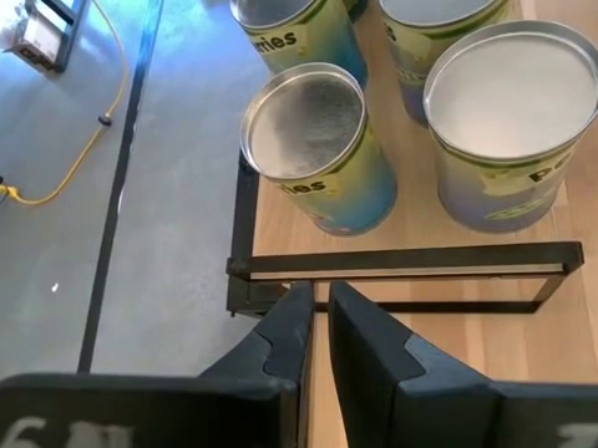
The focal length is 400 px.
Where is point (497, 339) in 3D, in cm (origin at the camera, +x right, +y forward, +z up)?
(17.3, 35.7, -10.0)

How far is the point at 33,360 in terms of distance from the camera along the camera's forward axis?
1.665m

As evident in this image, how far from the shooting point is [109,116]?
6.643 feet

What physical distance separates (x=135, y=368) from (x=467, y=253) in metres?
1.519

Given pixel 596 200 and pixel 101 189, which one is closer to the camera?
pixel 596 200

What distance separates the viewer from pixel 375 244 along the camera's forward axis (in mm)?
271

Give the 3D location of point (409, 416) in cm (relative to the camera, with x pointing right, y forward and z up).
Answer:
(1.5, 5.5, -2.6)

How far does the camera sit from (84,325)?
5.324 feet

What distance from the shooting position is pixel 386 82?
31.1cm

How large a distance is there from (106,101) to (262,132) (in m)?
2.214

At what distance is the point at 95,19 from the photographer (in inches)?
95.20

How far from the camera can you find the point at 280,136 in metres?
0.211

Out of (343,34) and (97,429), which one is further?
(343,34)

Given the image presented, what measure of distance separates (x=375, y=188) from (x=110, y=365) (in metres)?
1.587

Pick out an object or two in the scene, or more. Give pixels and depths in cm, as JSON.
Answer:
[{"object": "floor", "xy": [28, 162], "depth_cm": 217.2}]

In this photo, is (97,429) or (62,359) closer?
(97,429)

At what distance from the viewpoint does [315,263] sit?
24.9 centimetres

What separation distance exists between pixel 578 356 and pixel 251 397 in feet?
1.271
